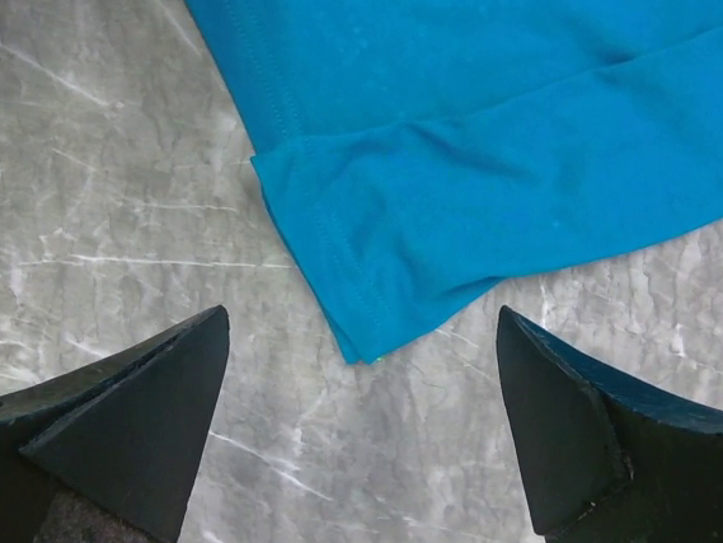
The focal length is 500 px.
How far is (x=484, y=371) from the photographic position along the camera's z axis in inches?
9.05

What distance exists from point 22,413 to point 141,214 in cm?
13.8

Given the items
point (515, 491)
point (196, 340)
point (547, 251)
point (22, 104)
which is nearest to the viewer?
point (196, 340)

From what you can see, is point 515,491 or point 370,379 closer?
point 370,379

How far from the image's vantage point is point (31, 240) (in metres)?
0.20

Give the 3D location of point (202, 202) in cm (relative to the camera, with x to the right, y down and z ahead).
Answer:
(-6.3, -2.7, 20.1)

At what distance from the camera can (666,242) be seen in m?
0.23

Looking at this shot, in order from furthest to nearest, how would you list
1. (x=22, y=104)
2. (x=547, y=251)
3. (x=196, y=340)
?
(x=547, y=251), (x=22, y=104), (x=196, y=340)

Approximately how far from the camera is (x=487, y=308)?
0.22 meters

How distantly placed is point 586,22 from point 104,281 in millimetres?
226

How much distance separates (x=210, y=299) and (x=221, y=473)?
0.08 m

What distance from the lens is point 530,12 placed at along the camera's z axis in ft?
0.66

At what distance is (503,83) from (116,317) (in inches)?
7.32

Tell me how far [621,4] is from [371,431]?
0.21m

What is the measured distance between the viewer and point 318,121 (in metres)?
0.20

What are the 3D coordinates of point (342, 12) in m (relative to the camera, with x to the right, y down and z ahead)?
(-0.007, -0.102, 0.193)

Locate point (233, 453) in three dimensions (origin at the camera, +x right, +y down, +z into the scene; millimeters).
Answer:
(-56, 79, 222)

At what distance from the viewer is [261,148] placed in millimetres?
198

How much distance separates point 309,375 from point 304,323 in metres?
0.02

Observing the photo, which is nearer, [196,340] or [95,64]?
[196,340]

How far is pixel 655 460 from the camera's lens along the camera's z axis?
62 millimetres

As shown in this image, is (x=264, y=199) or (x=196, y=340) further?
(x=264, y=199)

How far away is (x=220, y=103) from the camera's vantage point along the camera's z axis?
0.640ft
